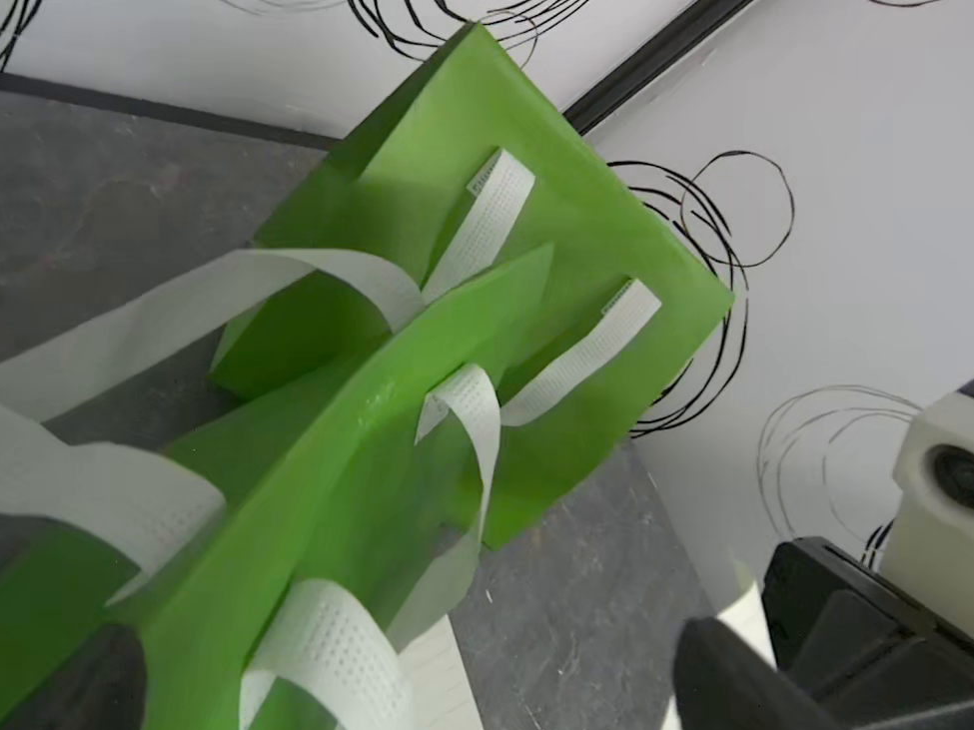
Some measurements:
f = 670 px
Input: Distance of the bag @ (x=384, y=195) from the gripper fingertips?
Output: 11.3 in.
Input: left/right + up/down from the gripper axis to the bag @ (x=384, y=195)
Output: Left 0.5 in, down 1.7 in.
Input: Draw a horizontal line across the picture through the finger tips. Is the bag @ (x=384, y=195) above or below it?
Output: Above.
